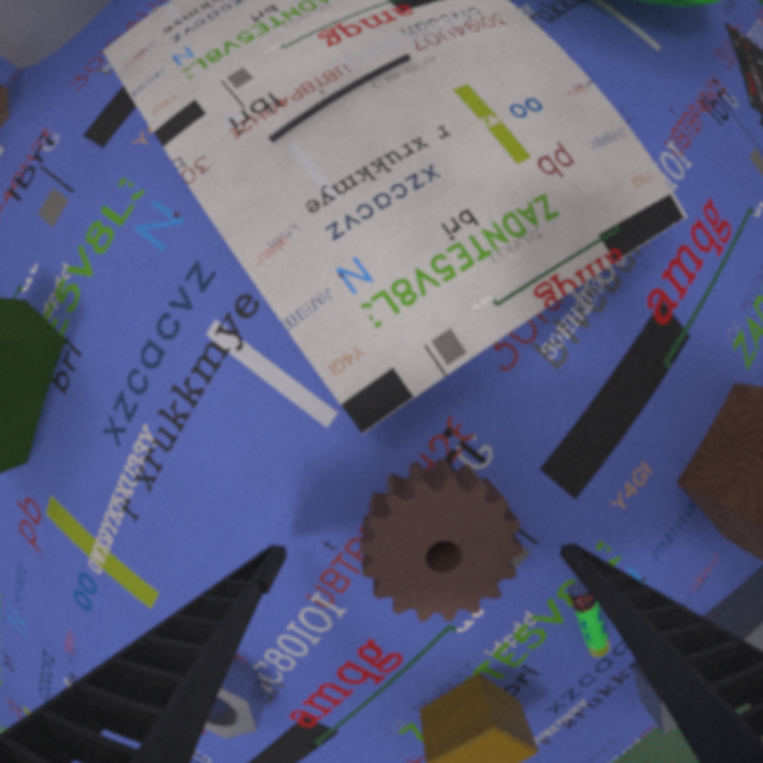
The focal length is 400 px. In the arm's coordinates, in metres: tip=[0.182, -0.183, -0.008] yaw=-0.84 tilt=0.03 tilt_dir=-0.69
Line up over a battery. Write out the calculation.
Battery: at (589, 619)
Going straight down, the gripper lands at: (422, 535)
Offset right in the picture ~ 0.072 m
Offset up in the picture ~ -0.040 m
Picture right, in the arm's axes = (cos(yaw), sin(yaw)) = (cos(-0.84), sin(-0.84)) = (0.667, -0.745)
Picture up, in the arm's axes = (-sin(yaw), cos(yaw)) = (0.745, 0.667)
Move = offset right * picture right + offset up * picture up = 0.072 * (0.667, -0.745) + (-0.040) * (0.745, 0.667) = (0.018, -0.080) m
Target = tip + move = (0.182, -0.183) + (0.018, -0.080) = (0.200, -0.263) m
Length of the move = sqrt(0.018**2 + (-0.080)**2) = 0.082 m
Lined up before the move (within 0.02 m)? 0.082 >= 0.02, so no
